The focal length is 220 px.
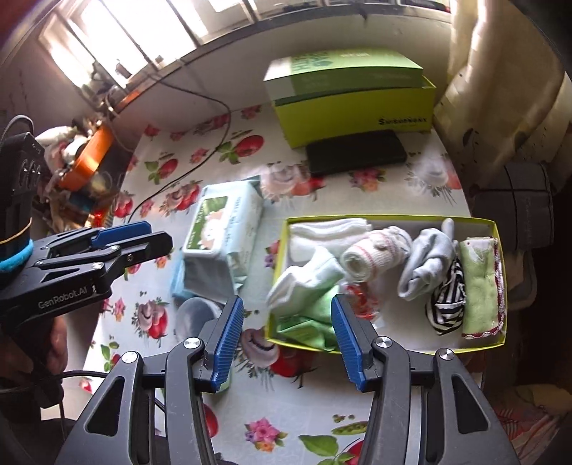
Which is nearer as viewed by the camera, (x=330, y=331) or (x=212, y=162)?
(x=330, y=331)

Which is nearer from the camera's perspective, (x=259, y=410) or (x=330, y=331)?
(x=330, y=331)

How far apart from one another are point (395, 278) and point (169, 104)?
25.56 inches

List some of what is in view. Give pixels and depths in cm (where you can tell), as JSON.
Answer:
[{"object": "green cloth", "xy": [315, 322], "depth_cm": 21.1}, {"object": "green towel", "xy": [481, 286]}, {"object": "white sock", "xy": [304, 283], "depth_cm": 20.4}, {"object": "shallow yellow-green box", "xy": [499, 250]}, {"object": "grey sock", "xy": [425, 258], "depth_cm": 19.2}, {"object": "black-and-white striped sock", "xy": [447, 304], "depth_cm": 17.1}]

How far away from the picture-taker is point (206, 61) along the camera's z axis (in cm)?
34.8

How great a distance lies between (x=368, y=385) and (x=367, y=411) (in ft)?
0.661

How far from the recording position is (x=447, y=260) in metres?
0.180

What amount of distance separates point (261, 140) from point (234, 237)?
0.258 m

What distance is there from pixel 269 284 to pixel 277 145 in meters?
0.269

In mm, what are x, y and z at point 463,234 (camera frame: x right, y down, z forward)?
(227, -12, 213)

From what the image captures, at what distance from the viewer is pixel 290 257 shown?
27.8cm

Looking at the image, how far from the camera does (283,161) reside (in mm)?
373

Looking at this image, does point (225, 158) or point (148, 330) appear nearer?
point (148, 330)

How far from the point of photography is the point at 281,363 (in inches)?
9.57

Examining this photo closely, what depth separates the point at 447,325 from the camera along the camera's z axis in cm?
17.3

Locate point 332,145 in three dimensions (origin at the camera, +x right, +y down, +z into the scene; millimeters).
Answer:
(80, -166, 343)

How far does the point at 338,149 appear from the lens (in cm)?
33.5

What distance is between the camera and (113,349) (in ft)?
1.115
